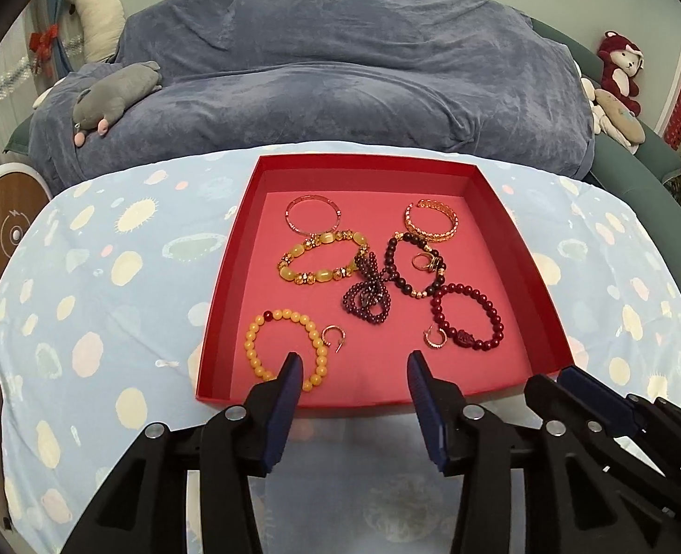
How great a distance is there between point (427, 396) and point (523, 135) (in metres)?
0.996

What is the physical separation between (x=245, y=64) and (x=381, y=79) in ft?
1.900

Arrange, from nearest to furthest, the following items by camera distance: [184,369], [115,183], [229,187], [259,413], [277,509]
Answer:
[259,413], [277,509], [184,369], [229,187], [115,183]

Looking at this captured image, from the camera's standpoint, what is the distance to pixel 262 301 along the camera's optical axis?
0.738 ft

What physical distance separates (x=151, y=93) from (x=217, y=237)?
43.49 inches

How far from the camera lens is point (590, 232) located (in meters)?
0.305

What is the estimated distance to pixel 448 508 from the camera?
0.132 meters

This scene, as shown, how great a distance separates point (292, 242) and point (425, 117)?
0.680m

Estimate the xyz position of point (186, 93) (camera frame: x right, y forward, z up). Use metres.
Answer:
(-0.538, 0.735, 0.630)

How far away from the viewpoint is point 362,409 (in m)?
0.145

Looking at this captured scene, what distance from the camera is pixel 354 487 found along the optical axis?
0.144m

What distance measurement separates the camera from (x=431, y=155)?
37.9 cm

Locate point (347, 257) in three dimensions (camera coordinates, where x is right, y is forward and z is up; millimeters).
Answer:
(6, 255, 17)

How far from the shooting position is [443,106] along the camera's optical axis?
0.708 metres

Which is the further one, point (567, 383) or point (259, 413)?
point (567, 383)

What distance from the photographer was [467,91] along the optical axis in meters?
0.766

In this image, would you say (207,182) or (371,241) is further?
(207,182)

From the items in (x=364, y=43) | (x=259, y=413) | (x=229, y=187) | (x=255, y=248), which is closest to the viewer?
(x=259, y=413)

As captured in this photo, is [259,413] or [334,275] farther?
[334,275]

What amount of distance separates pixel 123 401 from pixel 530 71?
4.846 ft

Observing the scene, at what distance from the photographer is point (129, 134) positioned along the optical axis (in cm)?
64.2

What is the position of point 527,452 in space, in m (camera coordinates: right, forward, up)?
(0.053, 0.058, -0.051)

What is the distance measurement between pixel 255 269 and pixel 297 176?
0.117m
